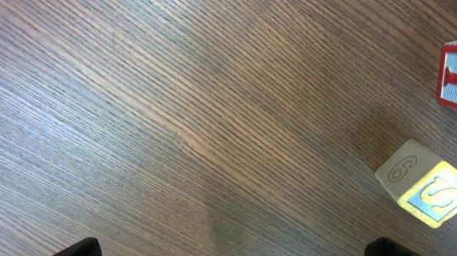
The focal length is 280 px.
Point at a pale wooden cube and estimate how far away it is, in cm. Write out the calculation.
Pixel: (431, 189)
Endpoints: (407, 210), (444, 162)
Apparent size = sqrt((444 - 407)^2 + (210 - 162)^2) = 61 px
Real size ≈ 2.9 cm
Depth = focal length * real size / apparent size = 280 * 2.9 / 61 = 13.3 cm
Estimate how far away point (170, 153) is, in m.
0.172
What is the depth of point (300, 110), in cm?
15.6
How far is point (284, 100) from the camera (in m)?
0.154
